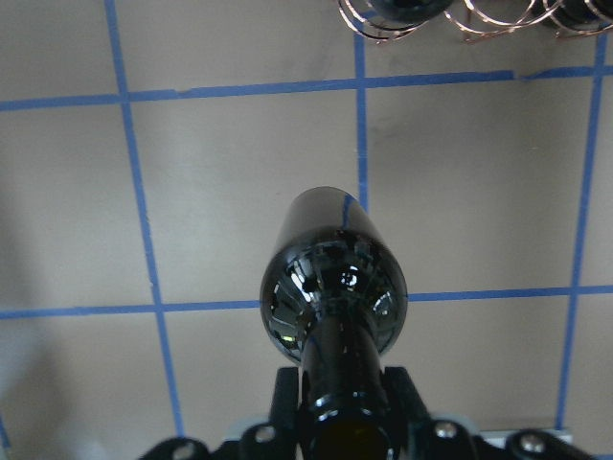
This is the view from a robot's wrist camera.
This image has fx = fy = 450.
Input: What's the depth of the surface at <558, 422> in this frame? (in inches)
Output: 22.1 inches
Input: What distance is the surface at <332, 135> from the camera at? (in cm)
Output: 46.7 centimeters
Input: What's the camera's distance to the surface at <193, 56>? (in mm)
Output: 448 millimeters
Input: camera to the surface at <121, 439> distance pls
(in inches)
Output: 23.0 inches
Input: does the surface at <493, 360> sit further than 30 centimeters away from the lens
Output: yes
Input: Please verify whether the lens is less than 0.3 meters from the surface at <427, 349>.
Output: no
